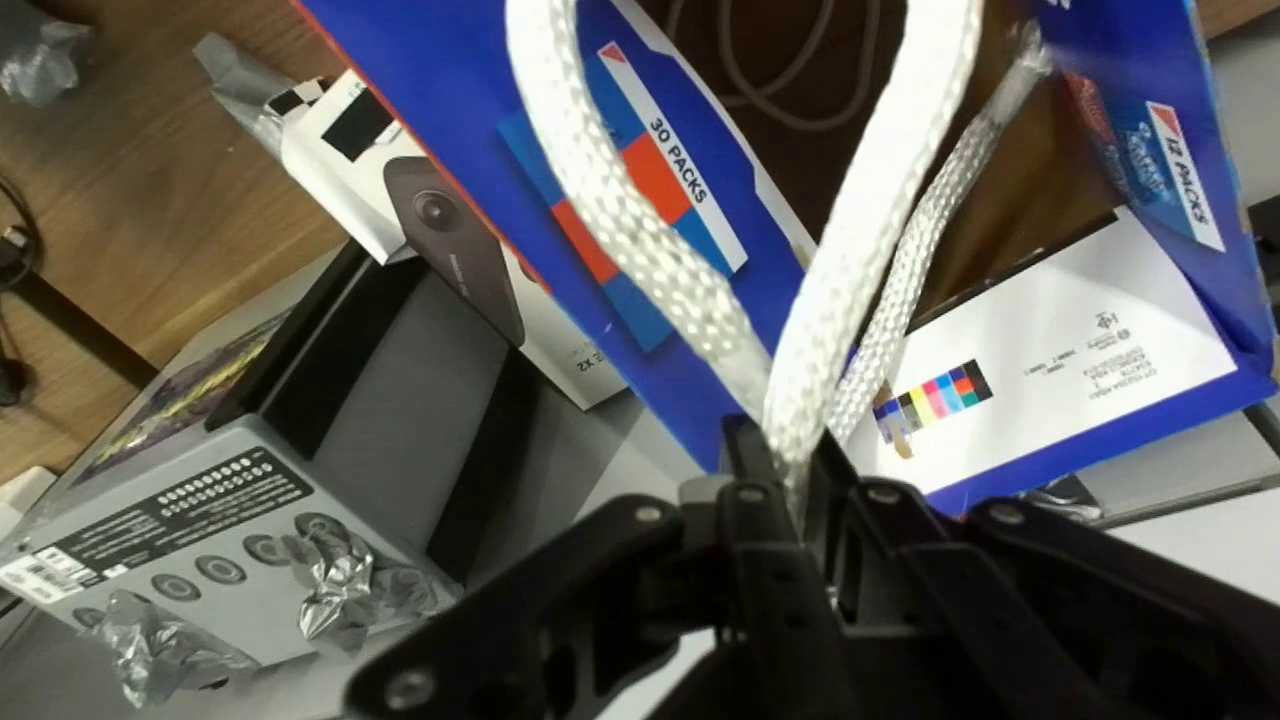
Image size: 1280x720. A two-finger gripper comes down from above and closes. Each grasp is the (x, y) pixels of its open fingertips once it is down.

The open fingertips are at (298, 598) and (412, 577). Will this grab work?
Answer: Yes

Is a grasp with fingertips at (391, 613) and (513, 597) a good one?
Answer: No

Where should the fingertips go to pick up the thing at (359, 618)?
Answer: [[325, 559], [394, 644]]

